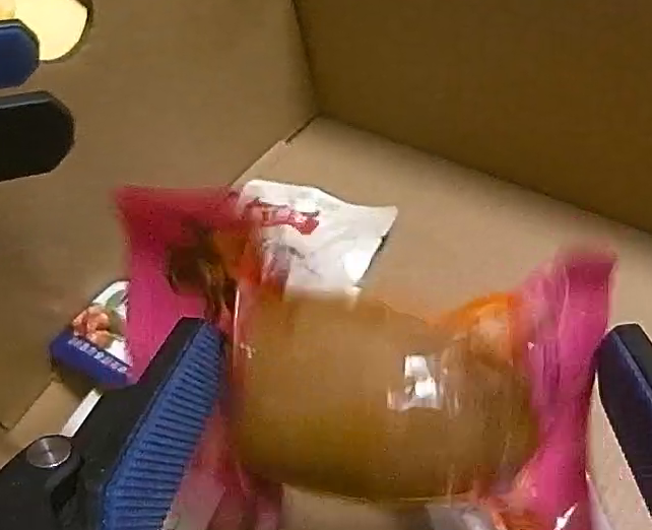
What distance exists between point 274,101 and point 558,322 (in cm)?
21.3

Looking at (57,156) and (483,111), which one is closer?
(57,156)

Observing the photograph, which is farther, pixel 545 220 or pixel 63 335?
pixel 545 220

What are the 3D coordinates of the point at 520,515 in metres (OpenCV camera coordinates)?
(0.044, 0.061, 0.137)

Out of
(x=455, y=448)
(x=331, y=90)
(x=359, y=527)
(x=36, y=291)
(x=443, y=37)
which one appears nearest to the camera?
(x=455, y=448)

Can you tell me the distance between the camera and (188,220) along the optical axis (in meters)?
0.139

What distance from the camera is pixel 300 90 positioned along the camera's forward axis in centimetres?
30.3

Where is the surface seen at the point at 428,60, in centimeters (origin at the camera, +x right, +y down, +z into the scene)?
(4.3, -8.7, 25.5)

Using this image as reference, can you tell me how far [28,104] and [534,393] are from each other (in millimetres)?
117

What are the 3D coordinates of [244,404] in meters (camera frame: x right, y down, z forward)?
(-0.016, 0.026, 0.115)

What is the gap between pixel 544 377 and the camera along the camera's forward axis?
112mm

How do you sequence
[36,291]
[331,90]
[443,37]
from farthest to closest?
[331,90], [443,37], [36,291]

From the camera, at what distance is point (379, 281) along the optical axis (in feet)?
0.823

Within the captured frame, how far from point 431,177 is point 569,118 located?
0.073 m

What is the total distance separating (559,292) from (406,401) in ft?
0.117

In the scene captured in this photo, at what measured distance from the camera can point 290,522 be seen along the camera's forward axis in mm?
192

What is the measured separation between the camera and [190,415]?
0.340ft

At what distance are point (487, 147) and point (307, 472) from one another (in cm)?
19.5

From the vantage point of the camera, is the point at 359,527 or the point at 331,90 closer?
the point at 359,527

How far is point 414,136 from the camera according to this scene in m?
0.291

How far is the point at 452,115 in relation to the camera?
26.8 cm

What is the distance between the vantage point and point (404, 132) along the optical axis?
0.292 meters

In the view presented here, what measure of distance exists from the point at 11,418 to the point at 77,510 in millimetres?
179
